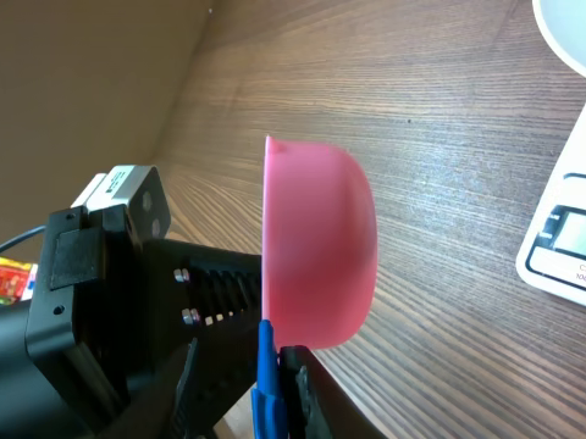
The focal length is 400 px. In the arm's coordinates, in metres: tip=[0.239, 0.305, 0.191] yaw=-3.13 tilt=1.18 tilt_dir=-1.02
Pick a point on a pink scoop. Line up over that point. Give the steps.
Pink scoop: at (319, 232)
Where the gripper would land: (543, 400)
Gap right in the picture ≈ 0.011 m, ignoring height (the point only appears left of the landing spot because of the viewpoint)
Gap up in the picture ≈ 0.037 m
Picture right, in the arm's axes = (cos(yaw), sin(yaw)) = (cos(-3.13), sin(-3.13)) = (-1.000, -0.012)
Picture up, in the arm's axes = (-sin(yaw), cos(yaw)) = (0.012, -1.000)
Move = gap right · picture right + gap up · picture up = 0.011 · (-1.000, -0.012) + 0.037 · (0.012, -1.000) = (-0.011, -0.037) m
Goal = tip + move = (0.239, 0.305) + (-0.011, -0.037) = (0.228, 0.268) m
Length of the move = √((-0.011)² + (-0.037)²) = 0.039 m
Lined up before the move (within 0.02 m)? 0.039 ≥ 0.02, so no
